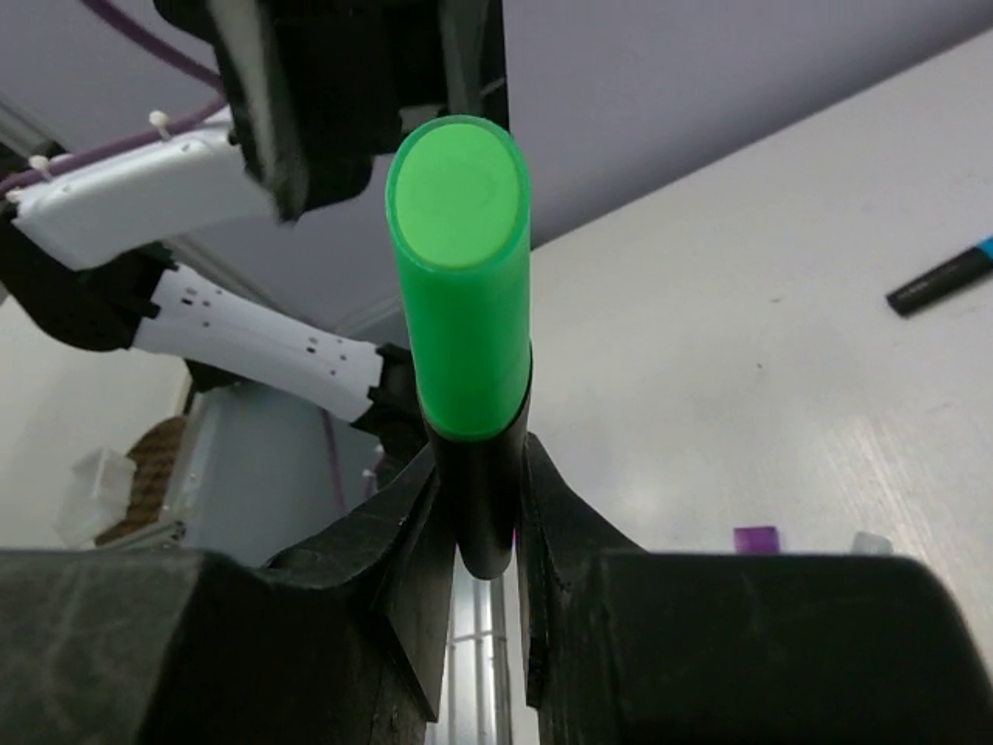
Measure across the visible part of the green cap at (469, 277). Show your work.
Actual size ≈ 1.5 cm
Opposite edges: (399, 277), (528, 277)
Size in pixels = 528 − 399 = 129 px
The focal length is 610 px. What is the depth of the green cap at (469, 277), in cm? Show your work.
Distance from the camera = focal length × actual size ÷ size in pixels = 610 × 1.5 ÷ 129 = 7.1 cm
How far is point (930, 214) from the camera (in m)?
0.531
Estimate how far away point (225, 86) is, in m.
0.182
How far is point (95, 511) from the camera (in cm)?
118.5
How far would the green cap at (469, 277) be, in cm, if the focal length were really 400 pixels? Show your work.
Distance from the camera = focal length × actual size ÷ size in pixels = 400 × 1.5 ÷ 129 = 4.7 cm
